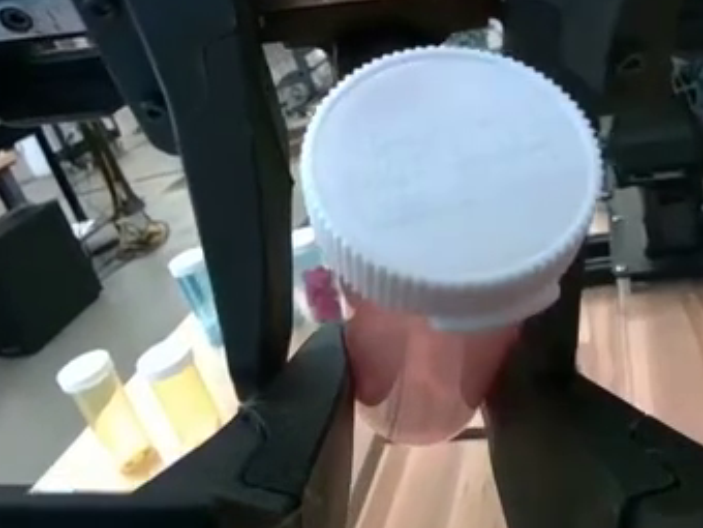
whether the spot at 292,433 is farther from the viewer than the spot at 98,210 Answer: No
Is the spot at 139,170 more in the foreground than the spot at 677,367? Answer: No
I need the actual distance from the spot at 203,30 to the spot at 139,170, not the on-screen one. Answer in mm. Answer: The Euclidean distance from the spot at 203,30 to the spot at 139,170 measures 5551 millimetres.
